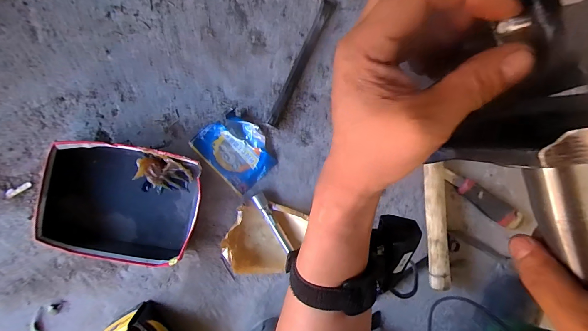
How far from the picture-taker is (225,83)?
492 millimetres

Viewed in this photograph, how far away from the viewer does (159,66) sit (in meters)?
0.474

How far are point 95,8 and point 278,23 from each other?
0.896 feet

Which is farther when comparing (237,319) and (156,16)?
(237,319)

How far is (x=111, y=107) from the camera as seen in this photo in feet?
1.530

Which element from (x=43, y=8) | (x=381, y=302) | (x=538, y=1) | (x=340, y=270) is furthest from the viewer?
(x=381, y=302)

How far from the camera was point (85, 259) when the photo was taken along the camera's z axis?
1.574ft

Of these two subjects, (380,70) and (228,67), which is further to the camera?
(228,67)

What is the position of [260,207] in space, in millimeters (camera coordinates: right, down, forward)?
(-54, 67, 496)

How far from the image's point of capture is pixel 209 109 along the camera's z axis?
0.491m

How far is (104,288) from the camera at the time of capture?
0.500 m

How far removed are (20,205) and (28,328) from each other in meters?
0.200

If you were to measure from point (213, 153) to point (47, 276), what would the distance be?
0.320 metres

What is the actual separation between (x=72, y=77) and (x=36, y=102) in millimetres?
76

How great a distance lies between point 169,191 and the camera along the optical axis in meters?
0.492

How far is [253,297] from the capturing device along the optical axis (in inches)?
20.89

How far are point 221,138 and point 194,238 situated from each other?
0.579 feet

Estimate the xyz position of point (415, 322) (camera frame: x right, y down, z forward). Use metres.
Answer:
(0.222, 0.287, 0.564)

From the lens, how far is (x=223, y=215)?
50.8cm

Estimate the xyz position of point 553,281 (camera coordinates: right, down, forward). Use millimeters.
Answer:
(153, 68, 181)

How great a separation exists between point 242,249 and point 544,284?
0.405m

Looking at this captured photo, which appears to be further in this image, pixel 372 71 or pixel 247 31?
pixel 247 31

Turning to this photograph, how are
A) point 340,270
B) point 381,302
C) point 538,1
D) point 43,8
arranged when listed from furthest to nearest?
point 381,302, point 43,8, point 340,270, point 538,1
